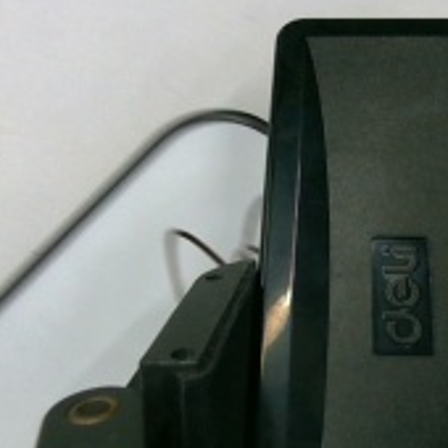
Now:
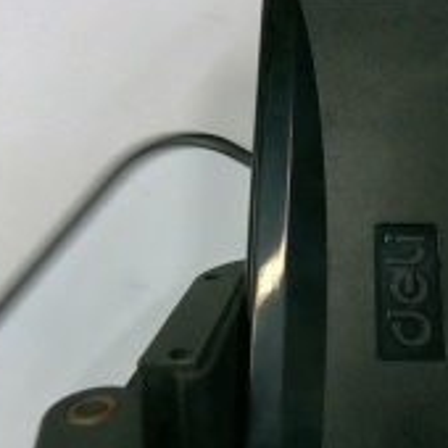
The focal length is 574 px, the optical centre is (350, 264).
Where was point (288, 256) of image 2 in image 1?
moved
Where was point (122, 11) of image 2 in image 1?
[171, 9]
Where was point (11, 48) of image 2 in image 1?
[73, 35]
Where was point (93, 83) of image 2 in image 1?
[142, 66]
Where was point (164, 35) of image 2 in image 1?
[206, 30]
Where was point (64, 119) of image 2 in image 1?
[116, 96]
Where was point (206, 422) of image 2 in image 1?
on the gripper
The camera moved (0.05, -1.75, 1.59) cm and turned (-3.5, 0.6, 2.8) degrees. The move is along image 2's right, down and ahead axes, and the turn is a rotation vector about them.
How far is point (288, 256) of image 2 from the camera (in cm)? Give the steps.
Match in image 1: it moved, so can't triangulate
Estimated depth ≈ 8.2 cm
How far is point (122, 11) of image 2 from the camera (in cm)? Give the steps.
Match in image 1: (171, 9)
Lens distortion: small
With the camera's turn undone = (171, 9) rotated by (3.5, -0.6, -2.8) degrees = (145, -26)
Parallax in y = -26 - 11 = -37 px
Pixels from centre = -26 - 264 = -290 px
Depth = (focal length × move down - pixels from centre × move ahead) / parallax = (574 × (-1.75) - (-290) × 1.59) / (-37) = (-1004.5 - (-461.1)) / (-37) = -543.4 / (-37) = 14.7 cm
